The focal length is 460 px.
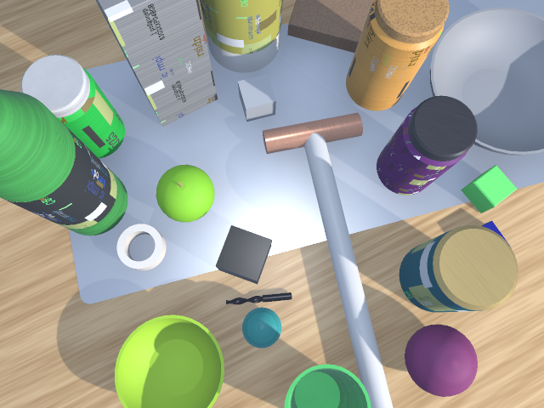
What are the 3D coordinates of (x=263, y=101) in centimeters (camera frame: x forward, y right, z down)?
(51.0, -1.0, -11.3)

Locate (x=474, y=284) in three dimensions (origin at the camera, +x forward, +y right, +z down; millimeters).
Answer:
(393, 172, 68)

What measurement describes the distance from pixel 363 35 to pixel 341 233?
7.86 inches

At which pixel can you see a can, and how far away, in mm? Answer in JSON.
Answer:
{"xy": [460, 271], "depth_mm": 395}

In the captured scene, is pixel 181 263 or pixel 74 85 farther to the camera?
pixel 181 263

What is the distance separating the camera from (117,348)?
47.8 cm

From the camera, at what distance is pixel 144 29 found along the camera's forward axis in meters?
0.37

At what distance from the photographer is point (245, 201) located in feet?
1.70

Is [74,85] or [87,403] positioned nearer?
[74,85]

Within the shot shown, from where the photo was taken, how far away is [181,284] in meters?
0.49

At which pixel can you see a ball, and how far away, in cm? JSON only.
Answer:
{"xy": [441, 360], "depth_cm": 42.0}

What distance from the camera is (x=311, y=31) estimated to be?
550mm

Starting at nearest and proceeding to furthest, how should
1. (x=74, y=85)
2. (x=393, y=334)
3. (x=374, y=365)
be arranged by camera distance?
(x=74, y=85)
(x=374, y=365)
(x=393, y=334)

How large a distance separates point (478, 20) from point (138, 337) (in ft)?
1.69

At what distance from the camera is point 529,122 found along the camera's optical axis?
54.1cm

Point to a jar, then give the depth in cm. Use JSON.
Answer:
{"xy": [427, 144], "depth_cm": 40.4}

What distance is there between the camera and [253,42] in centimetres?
49.8

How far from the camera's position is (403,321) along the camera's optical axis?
49.1cm

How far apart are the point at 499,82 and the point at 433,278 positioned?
0.29 meters

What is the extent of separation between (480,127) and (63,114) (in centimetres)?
44.9
